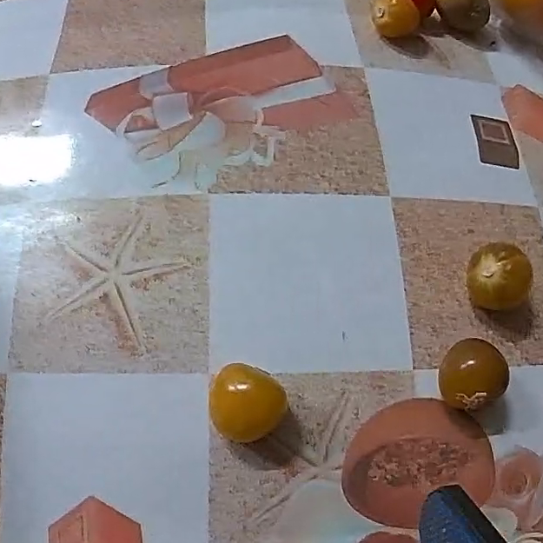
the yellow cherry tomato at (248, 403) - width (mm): 22
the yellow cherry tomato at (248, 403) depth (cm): 15
